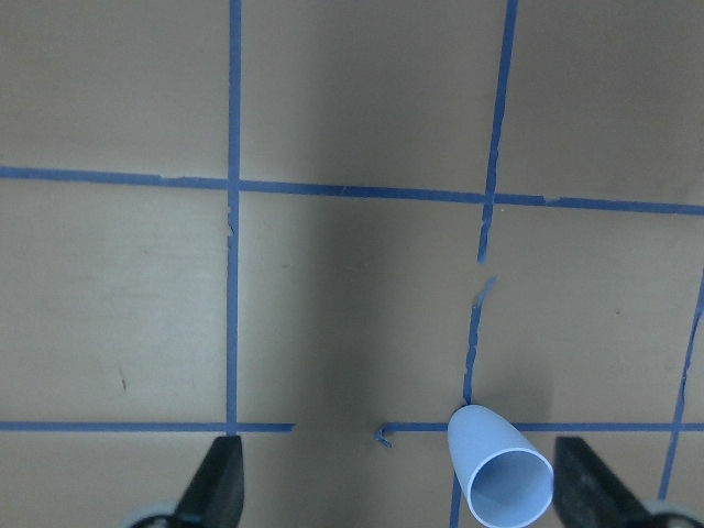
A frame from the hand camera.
Question: teleop check: sideways distance from claw to the cup at (x=490, y=486)?
(A) 11.7 centimeters to the left
(B) 11.7 centimeters to the right
Answer: (B) 11.7 centimeters to the right

Question: depth from camera for the cup at (x=490, y=486)
(A) 34.8 centimeters
(B) 95.5 centimeters
(C) 48.7 centimeters
(D) 68.2 centimeters
Answer: (C) 48.7 centimeters

